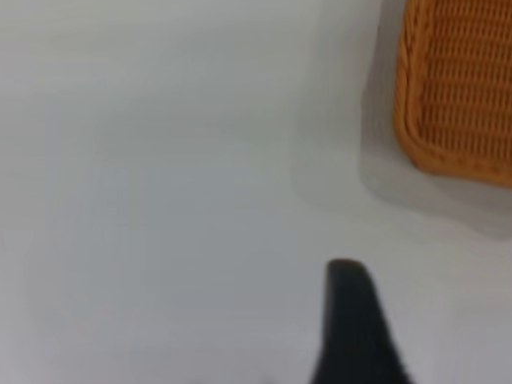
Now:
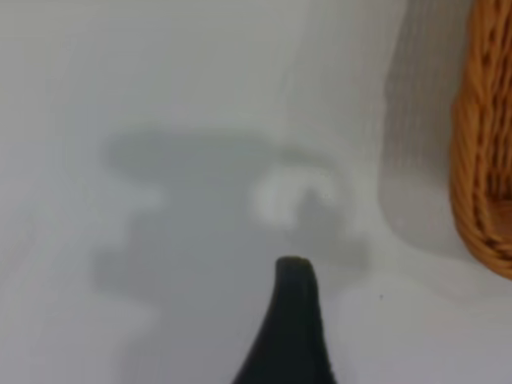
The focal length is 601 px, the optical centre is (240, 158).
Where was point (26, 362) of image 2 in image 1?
[112, 269]
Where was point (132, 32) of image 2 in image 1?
[196, 68]
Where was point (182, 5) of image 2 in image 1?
[229, 53]
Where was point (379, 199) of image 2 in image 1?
[359, 170]
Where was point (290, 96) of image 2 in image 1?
[298, 106]
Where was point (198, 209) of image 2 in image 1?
[235, 173]
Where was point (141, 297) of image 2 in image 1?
[194, 229]
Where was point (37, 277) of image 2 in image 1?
[125, 213]
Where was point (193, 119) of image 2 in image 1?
[233, 118]
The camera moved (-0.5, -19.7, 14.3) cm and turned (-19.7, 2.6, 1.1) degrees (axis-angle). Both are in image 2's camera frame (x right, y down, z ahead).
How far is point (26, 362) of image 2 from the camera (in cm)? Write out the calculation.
Match in image 1: (112, 269)
Lens distortion: small
Without the rotation = (112, 269) rotated by (19.7, -2.6, -1.1) degrees = (84, 63)
Disparity in y = 63 − 362 = -299 px
Pixels from centre = 63 − 158 = -95 px
Depth = (focal length × move down − pixels from centre × move ahead) / disparity = (601 × (-19.7) − (-95) × 14.3) / (-299) = (-11839.7 − (-1358.5)) / (-299) = -10481.2 / (-299) = 35.1 cm
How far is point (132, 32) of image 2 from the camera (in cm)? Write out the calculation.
Match in image 1: (196, 68)
Lens distortion: small
Without the rotation = (196, 68) rotated by (19.7, -2.6, -1.1) degrees = (157, -164)
Disparity in y = -164 − 32 = -196 px
Pixels from centre = -164 − 158 = -322 px
Depth = (focal length × move down − pixels from centre × move ahead) / disparity = (601 × (-19.7) − (-322) × 14.3) / (-196) = (-11839.7 − (-4604.6)) / (-196) = -7235.1 / (-196) = 36.9 cm
